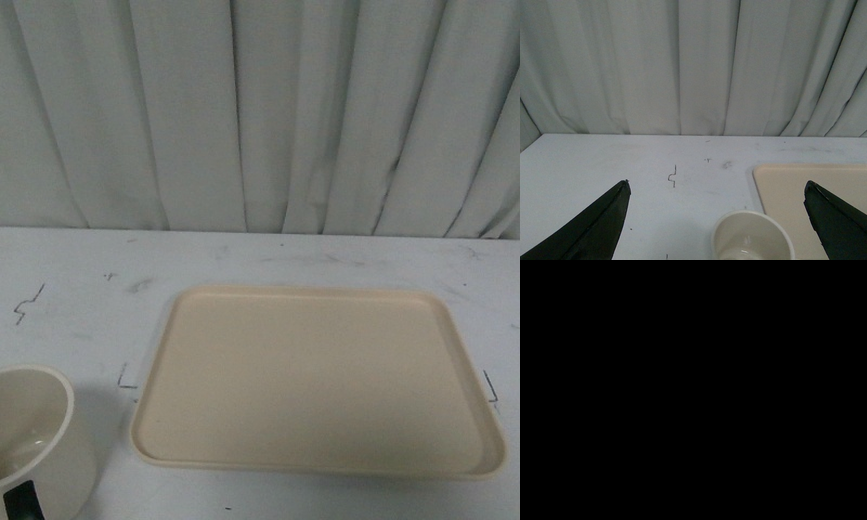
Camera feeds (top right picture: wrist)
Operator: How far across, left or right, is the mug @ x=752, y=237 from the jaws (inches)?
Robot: 3.0 inches to the right
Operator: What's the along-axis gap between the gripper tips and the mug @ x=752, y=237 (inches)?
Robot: About 4.5 inches
